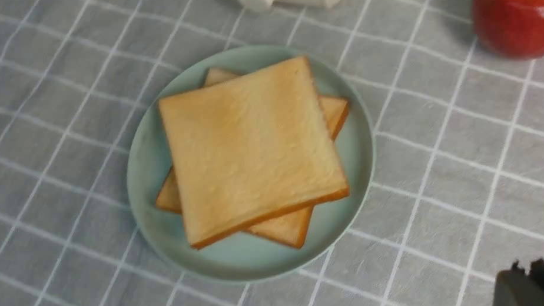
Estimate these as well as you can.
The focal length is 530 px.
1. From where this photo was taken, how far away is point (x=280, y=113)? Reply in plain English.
15.4in from the camera.
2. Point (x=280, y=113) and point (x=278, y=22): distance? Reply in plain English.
The distance is about 4.4in.
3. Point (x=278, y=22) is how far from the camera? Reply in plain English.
Maybe 18.3in.
